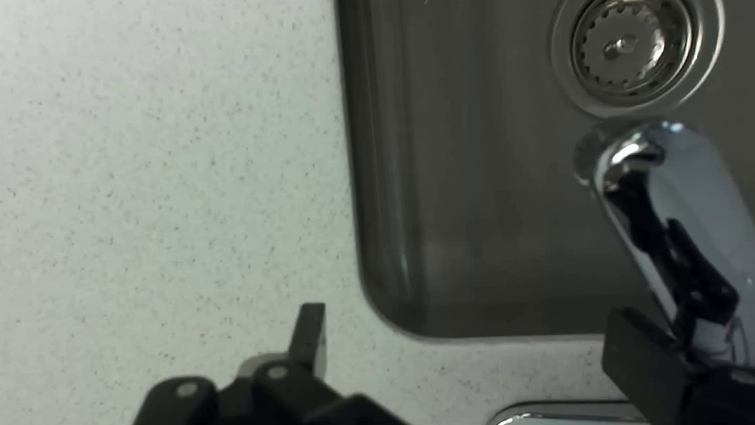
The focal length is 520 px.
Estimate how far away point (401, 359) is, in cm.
28.8
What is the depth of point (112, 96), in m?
0.269
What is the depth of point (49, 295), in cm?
30.5
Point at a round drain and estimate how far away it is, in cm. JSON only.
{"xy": [633, 45], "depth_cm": 38.0}
